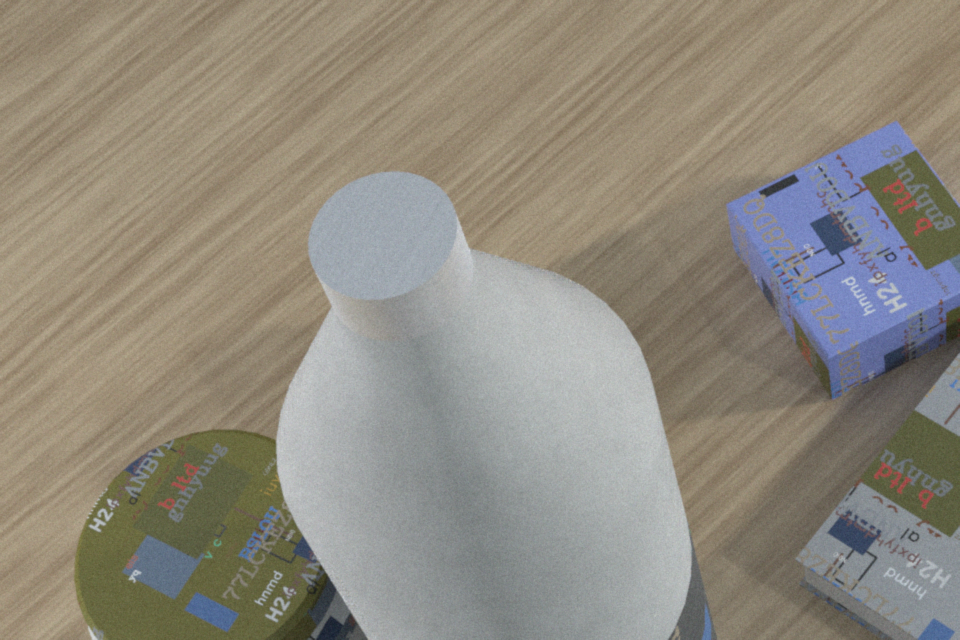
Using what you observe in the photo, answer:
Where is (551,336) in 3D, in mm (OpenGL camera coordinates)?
(15, -4, -434)

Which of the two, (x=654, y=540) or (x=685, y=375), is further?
(x=685, y=375)

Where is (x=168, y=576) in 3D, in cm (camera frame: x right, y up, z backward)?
(-8.8, -7.3, -58.1)

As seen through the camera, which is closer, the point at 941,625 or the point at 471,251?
the point at 471,251

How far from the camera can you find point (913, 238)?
0.704 meters

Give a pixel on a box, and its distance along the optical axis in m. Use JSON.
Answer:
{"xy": [856, 257], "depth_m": 0.705}

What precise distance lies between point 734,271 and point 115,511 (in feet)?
0.855

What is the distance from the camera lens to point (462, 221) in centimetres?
78.3

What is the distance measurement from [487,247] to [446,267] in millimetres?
379

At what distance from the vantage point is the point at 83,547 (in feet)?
1.940

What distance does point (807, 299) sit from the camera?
27.56 inches

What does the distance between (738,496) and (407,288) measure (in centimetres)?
33.1

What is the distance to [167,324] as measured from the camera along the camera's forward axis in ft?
2.574

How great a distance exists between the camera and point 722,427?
2.348 feet

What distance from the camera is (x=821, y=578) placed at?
2.185 feet

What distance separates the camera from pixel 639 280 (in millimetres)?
753

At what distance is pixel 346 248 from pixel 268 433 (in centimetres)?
35.8

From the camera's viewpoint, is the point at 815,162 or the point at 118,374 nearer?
the point at 815,162
